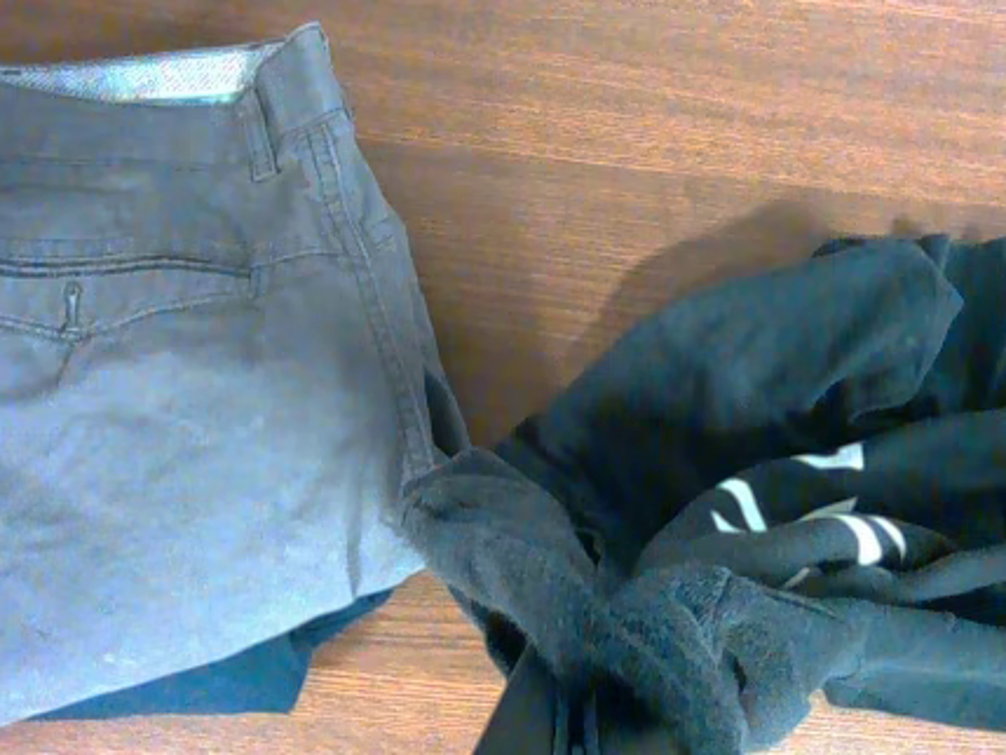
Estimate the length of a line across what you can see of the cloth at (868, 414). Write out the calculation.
Physical span ≈ 23.6 cm
Edge pixels: (851, 241), (900, 714)
Span in pixels = √((900 − 851)² + (714 − 241)²) = 476 px
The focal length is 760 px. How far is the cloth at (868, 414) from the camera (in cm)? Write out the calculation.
Depth = focal length × physical span ÷ span in pixels = 760 × 23.6 ÷ 476 = 37.7 cm
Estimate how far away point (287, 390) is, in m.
0.30
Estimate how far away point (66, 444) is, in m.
0.29
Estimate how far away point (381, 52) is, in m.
0.43
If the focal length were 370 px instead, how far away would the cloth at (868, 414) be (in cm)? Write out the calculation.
Depth = focal length × physical span ÷ span in pixels = 370 × 23.6 ÷ 476 = 18.3 cm
